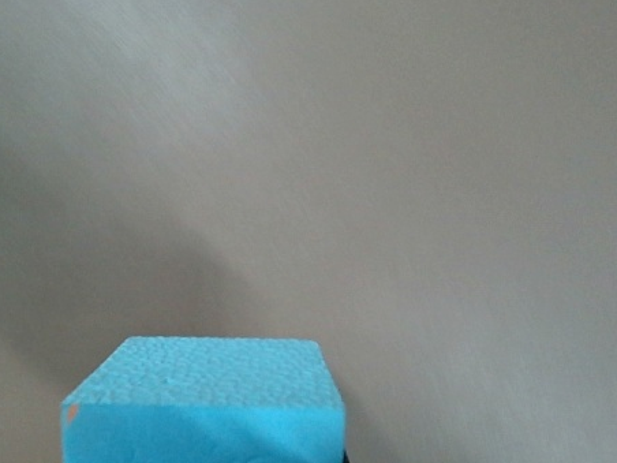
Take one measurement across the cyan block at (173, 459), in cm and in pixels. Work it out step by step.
Physical size ≈ 5.7 cm
Edges: (64, 459), (341, 459)
Size in pixels = 341 − 64 = 277 px
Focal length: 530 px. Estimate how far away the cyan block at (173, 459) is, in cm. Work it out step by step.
Depth = focal length × physical size / size in pixels = 530 × 5.7 / 277 = 10.9 cm
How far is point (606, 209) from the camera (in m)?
0.22
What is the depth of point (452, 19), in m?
0.22
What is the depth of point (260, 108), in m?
0.22
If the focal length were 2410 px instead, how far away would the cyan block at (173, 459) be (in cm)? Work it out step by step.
Depth = focal length × physical size / size in pixels = 2410 × 5.7 / 277 = 49.6 cm
